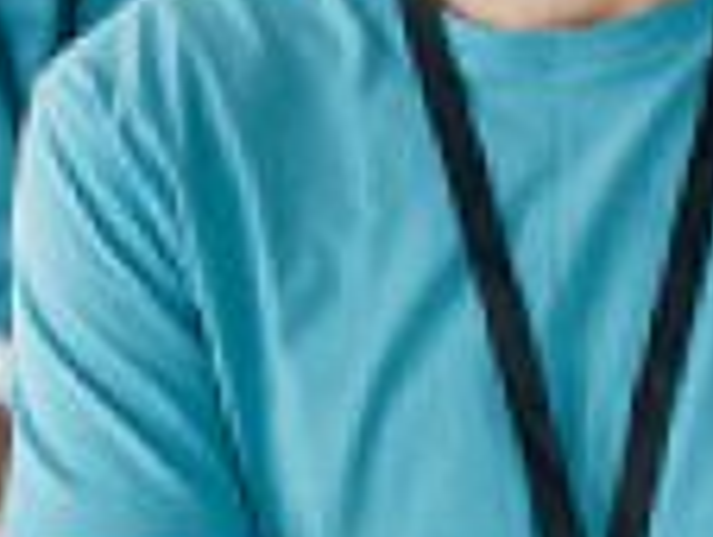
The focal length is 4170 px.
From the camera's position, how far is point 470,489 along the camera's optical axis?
5.68 feet

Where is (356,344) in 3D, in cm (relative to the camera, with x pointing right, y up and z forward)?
(0, -3, 174)

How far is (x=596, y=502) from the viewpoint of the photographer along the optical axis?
1.74 metres

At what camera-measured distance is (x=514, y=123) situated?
1.76 meters

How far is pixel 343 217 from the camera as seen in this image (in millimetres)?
1749

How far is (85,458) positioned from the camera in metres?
1.75

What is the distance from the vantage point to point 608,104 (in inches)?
69.0

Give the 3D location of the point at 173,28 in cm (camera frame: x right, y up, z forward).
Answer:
(-8, 10, 179)

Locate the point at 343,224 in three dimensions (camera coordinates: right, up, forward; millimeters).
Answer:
(-5, 18, 1748)

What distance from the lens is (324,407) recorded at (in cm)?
174

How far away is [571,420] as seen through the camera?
1739mm

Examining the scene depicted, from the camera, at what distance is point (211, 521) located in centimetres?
175
